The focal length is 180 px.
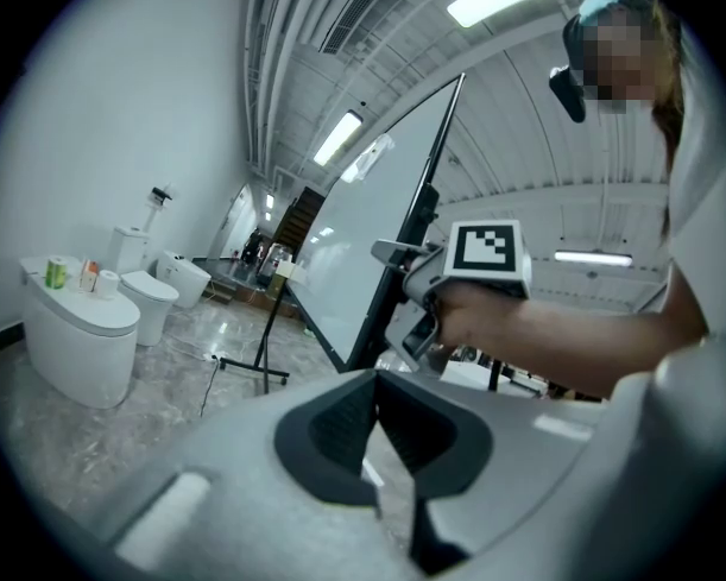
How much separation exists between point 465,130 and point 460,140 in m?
0.14

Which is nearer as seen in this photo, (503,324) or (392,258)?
(503,324)

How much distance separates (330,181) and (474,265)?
11.456 ft

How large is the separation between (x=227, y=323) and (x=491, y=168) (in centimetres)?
351.1

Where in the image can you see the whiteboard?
[365, 213]

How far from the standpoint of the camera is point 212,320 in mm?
1722

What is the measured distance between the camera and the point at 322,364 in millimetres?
2010

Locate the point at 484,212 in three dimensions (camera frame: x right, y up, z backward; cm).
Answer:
(164.4, 105.9, -202.5)

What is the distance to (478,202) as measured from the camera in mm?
2023

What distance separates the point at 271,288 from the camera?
318.4 cm

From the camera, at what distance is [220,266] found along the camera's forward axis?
344.9 centimetres

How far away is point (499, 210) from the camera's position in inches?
78.66

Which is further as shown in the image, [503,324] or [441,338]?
[441,338]

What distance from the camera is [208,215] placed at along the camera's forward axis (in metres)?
2.32

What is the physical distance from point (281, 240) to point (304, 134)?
2.77 m

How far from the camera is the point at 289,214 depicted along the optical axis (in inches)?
155.44

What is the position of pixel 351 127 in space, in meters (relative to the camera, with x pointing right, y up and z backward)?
(-0.132, 1.627, -1.410)

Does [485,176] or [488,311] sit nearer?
[488,311]
